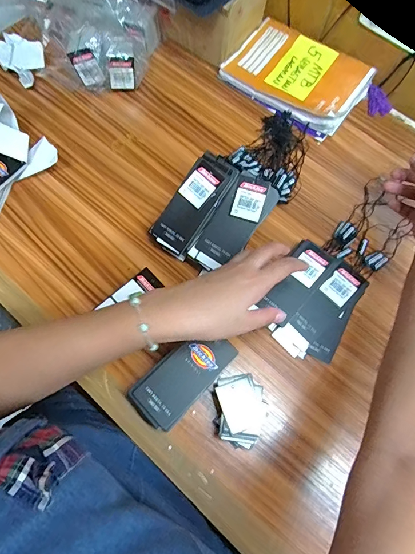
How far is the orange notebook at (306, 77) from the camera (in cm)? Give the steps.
Edge pixels: (241, 45), (356, 105)
Actual size ≈ 20.6 cm
Apparent size = √((356 − 241)² + (105 − 45)²) = 130 px
Focal length ≈ 350 px
Distance = focal length × actual size / apparent size = 350 × 20.6 / 130 = 55.5 cm
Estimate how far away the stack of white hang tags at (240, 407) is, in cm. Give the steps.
Edge pixels: (242, 373), (242, 449)
Actual size ≈ 8.1 cm
Apparent size = 449 − 373 = 76 px
Distance = focal length × actual size / apparent size = 350 × 8.1 / 76 = 37.3 cm
